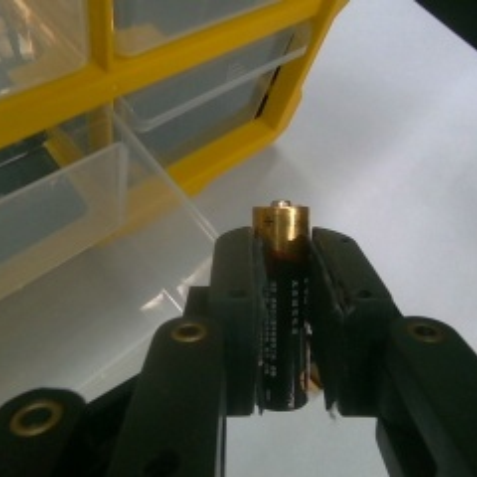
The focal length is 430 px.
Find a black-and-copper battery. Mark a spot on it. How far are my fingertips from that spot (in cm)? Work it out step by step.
Where the fingertips would meet: pixel (277, 267), depth ~ 11.4 cm
Black-and-copper battery: pixel (279, 221), depth ~ 9.4 cm
Ahead = object depth - fingertip depth = 9.4 - 11.4 = -2.0 cm
Right of the fingertips ~ -0.1 cm
Down from the fingertips ~ -1.1 cm
Total distance = sqrt(ahead**2 + right**2 + down**2) = sqrt((-2.0)**2 + (-0.1)**2 + (-1.1)**2) = 2.3 cm
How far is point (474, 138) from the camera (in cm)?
38.0
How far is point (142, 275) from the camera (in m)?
0.249
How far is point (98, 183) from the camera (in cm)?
17.3
